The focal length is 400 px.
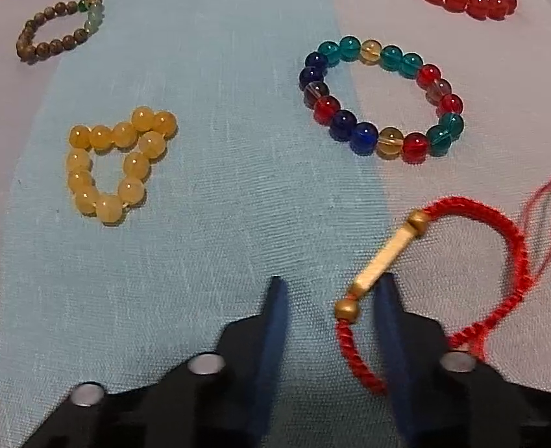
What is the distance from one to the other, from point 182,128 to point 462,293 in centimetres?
11.6

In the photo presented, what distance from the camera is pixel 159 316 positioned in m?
0.117

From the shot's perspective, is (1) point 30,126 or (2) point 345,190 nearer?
(2) point 345,190

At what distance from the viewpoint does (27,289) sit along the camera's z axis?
12.3cm

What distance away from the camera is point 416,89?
0.494 feet

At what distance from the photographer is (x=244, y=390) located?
76mm

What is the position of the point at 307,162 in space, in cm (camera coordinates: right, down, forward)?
(1.1, -2.1, 13.7)

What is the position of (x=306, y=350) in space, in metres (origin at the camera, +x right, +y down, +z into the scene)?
(0.008, 0.036, 0.109)

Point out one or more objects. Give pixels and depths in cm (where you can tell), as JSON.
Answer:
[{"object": "multicolour bead bracelet", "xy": [380, 97]}, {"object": "gold tube", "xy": [385, 267], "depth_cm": 11.5}]

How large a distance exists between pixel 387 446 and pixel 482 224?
77 mm

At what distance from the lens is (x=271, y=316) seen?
99 millimetres

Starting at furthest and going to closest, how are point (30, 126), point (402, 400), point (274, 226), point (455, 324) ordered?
1. point (30, 126)
2. point (274, 226)
3. point (455, 324)
4. point (402, 400)

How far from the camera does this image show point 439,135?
0.131 metres

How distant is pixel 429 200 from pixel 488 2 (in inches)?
5.66

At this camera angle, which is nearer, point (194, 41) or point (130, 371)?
point (130, 371)

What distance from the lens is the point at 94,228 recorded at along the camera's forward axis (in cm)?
13.2

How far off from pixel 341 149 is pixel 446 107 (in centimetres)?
4.6

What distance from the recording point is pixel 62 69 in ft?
0.576
